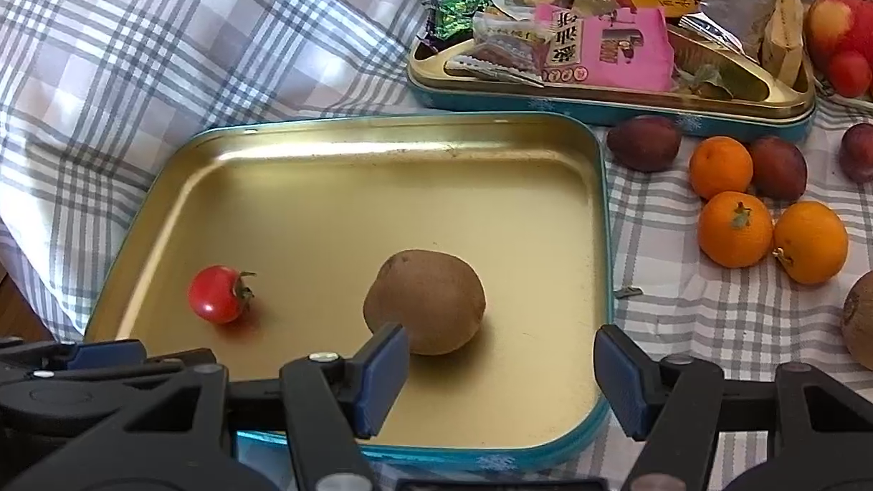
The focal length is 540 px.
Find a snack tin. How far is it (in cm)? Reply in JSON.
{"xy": [606, 107], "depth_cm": 34.0}
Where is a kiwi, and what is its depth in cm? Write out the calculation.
Location: (424, 301)
Opposite edges: (377, 275), (481, 328)
Apparent span = √((481 − 377)² + (328 − 275)²) = 117 px
True span ≈ 5.4 cm
Distance = focal length × true span / apparent span = 540 × 5.4 / 117 = 24.9 cm
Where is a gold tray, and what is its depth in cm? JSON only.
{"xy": [347, 193], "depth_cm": 33.8}
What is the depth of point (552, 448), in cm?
19.1
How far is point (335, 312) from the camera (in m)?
0.28
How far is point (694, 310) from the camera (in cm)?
25.6
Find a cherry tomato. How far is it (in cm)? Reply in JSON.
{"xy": [220, 294], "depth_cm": 26.7}
